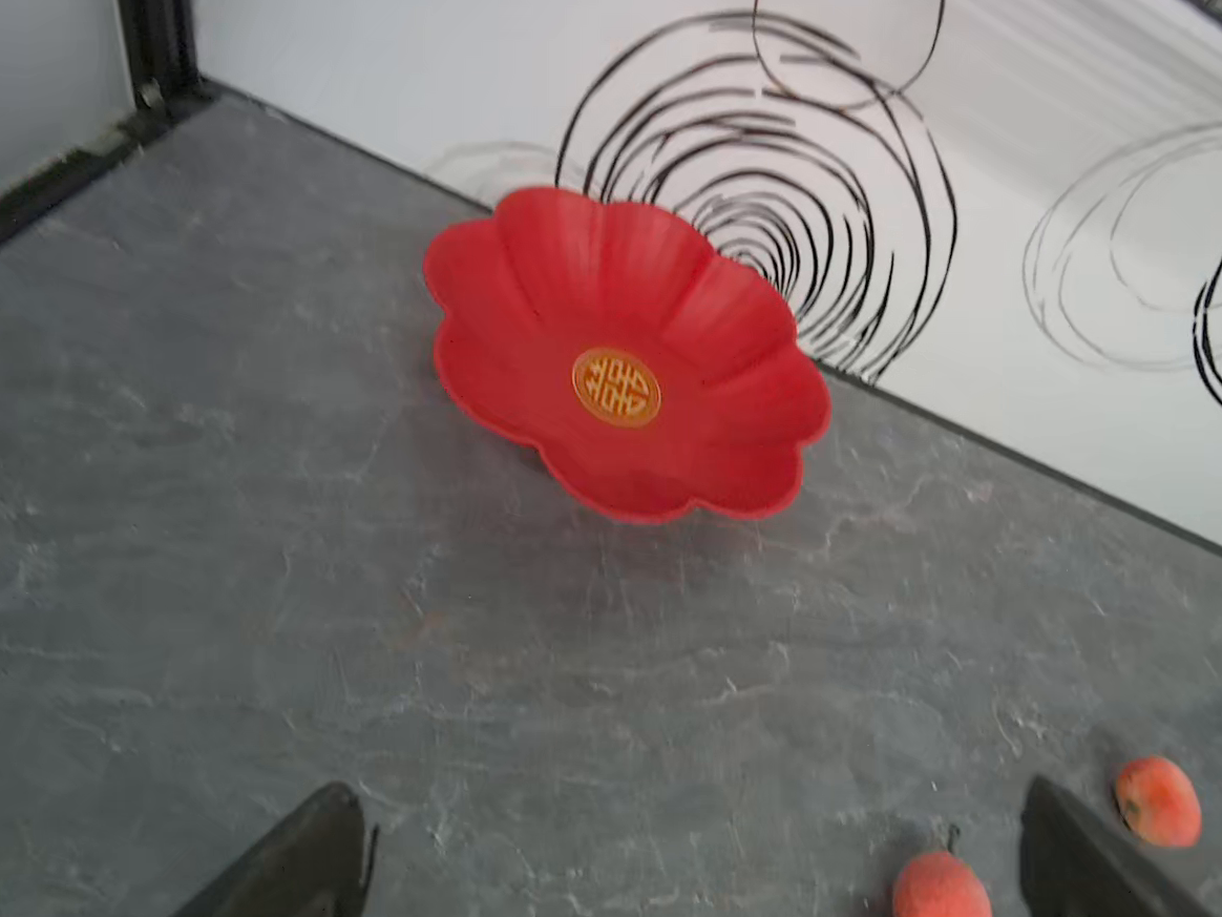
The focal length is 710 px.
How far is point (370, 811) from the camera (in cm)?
27.1
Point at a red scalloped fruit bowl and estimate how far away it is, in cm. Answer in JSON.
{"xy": [612, 346], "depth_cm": 48.1}
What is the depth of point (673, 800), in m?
0.318
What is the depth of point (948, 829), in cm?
36.3
